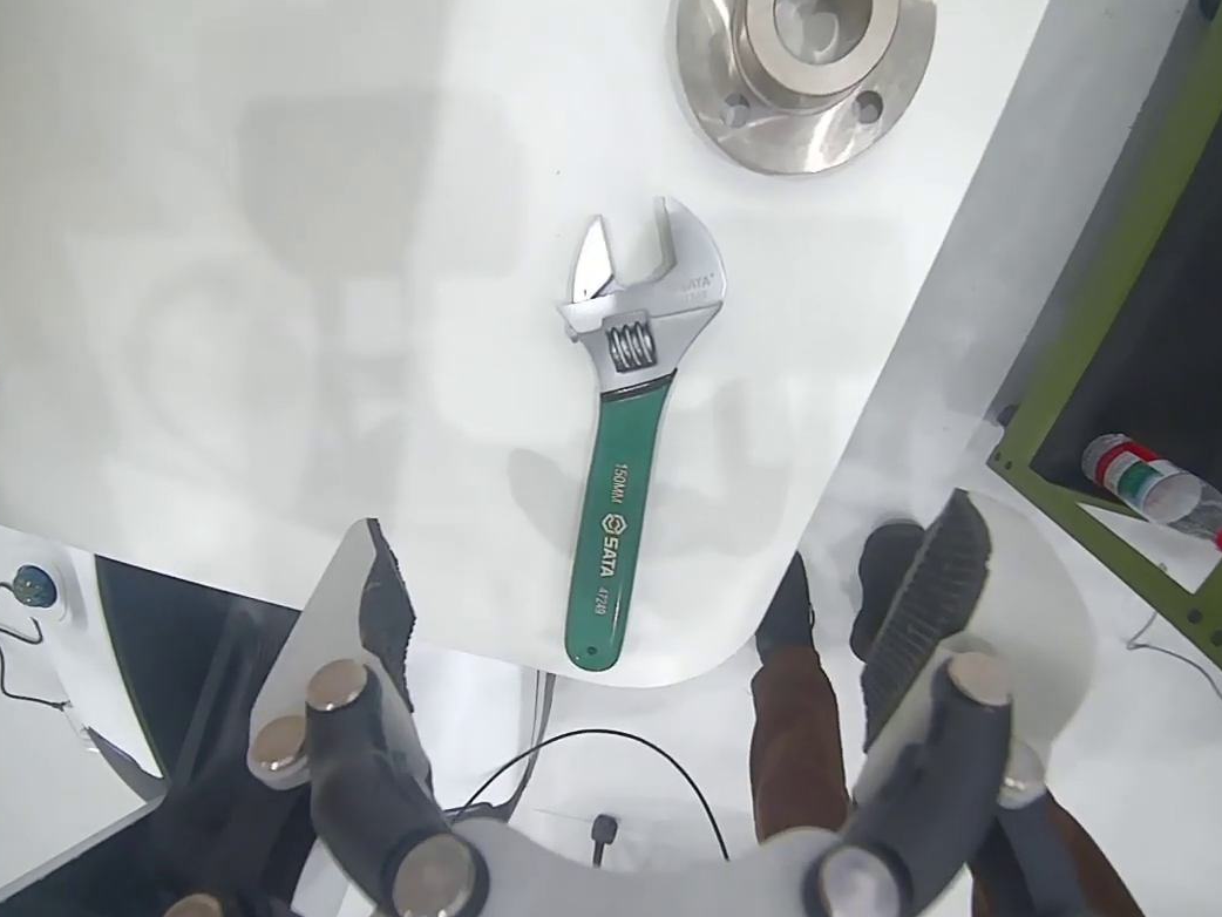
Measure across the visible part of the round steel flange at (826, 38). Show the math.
Actual size ≈ 5.5 cm
Edges: (677, 38), (932, 38)
Size in pixels = 932 - 677 = 255 px
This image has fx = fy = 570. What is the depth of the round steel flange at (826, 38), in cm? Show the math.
Depth = focal length × actual size / size in pixels = 570 × 5.5 / 255 = 12.3 cm
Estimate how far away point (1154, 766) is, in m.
1.091
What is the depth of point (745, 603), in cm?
19.5
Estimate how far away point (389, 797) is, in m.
0.069
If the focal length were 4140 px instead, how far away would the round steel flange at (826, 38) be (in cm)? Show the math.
Depth = focal length × actual size / size in pixels = 4140 × 5.5 / 255 = 89.3 cm
